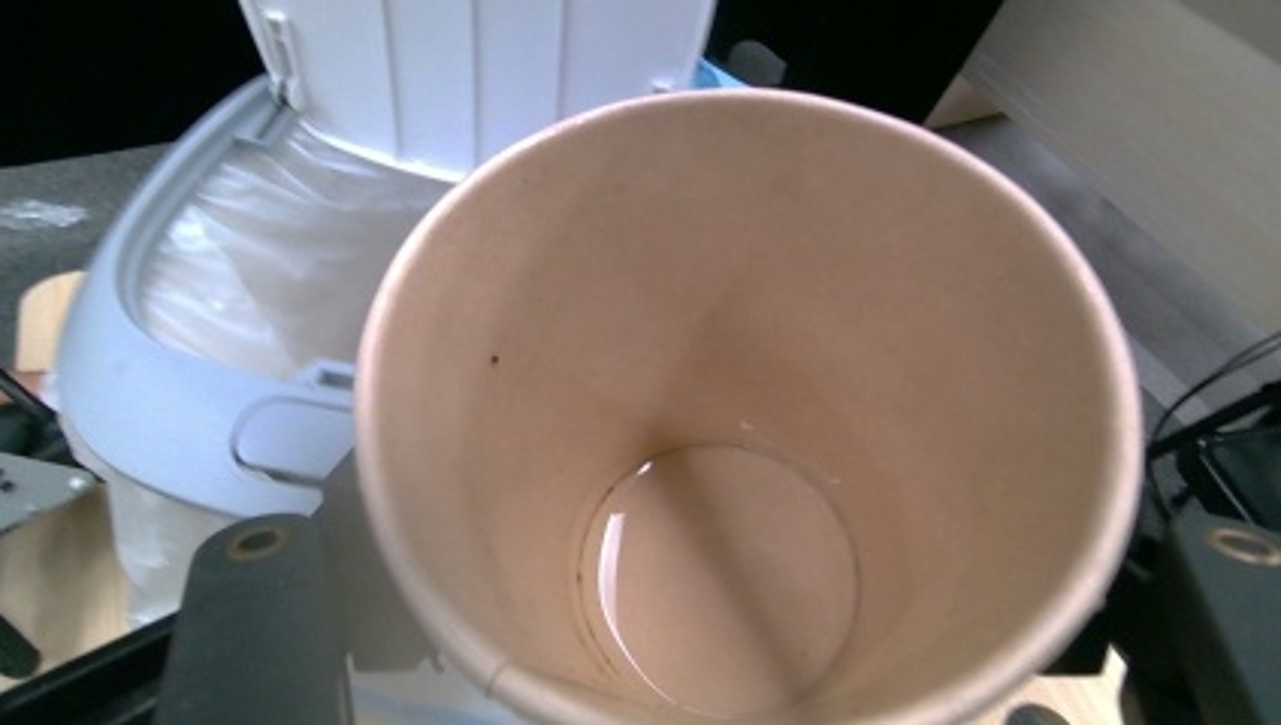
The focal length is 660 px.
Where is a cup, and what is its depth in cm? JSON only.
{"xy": [741, 376], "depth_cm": 15.2}
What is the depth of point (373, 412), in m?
0.069
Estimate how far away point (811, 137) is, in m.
0.094
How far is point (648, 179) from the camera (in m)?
0.102
